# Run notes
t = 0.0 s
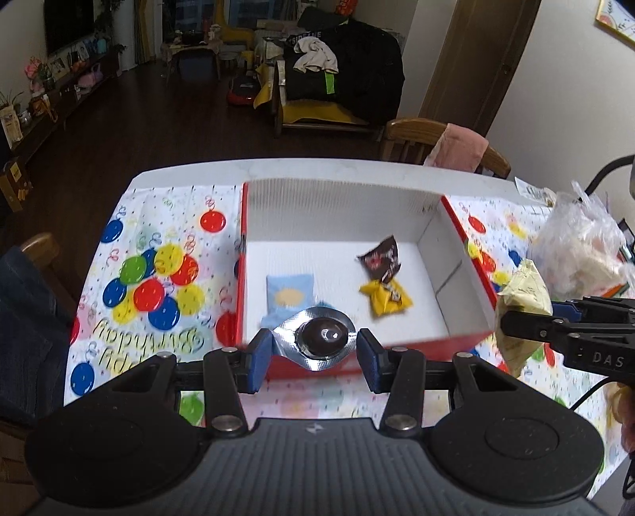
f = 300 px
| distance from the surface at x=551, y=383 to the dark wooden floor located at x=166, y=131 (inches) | 98.2 |
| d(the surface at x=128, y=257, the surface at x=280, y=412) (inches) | 11.9 |
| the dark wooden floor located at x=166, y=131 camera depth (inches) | 75.1 |
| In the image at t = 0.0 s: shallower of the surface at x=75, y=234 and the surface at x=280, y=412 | surface at x=280, y=412 |
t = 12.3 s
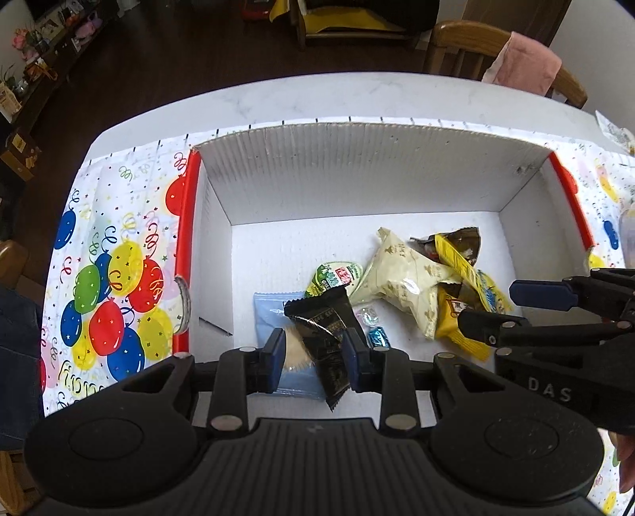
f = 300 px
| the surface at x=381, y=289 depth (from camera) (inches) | 8.3 |
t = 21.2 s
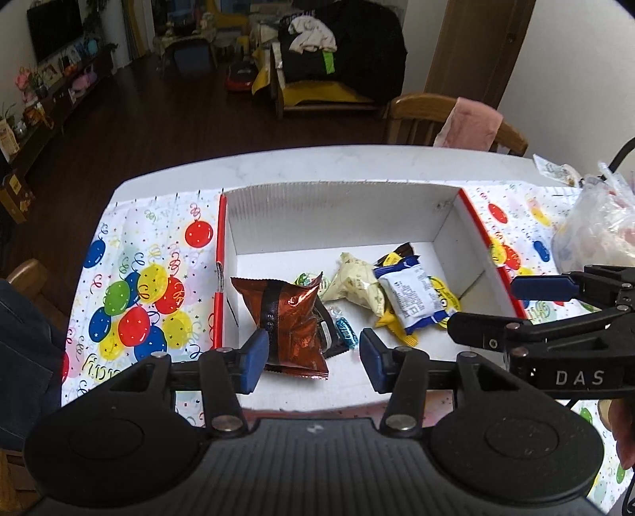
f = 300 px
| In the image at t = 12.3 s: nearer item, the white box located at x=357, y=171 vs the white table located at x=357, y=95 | white box |
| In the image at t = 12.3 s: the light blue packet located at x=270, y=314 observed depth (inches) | 8.9 |
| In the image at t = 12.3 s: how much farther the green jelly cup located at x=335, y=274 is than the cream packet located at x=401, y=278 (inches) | 1.3 |
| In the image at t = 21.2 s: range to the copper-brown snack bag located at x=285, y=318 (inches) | 9.6 |
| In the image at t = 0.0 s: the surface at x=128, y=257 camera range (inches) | 14.8 |
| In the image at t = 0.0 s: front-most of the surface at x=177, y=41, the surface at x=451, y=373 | surface at x=451, y=373 |
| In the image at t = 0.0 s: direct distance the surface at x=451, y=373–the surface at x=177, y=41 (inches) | 140.5 |
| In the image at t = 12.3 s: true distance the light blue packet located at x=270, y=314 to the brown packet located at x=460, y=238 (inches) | 6.3 |
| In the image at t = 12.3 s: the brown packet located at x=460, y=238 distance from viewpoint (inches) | 8.4 |
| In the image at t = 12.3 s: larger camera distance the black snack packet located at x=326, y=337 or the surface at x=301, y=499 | black snack packet located at x=326, y=337 |
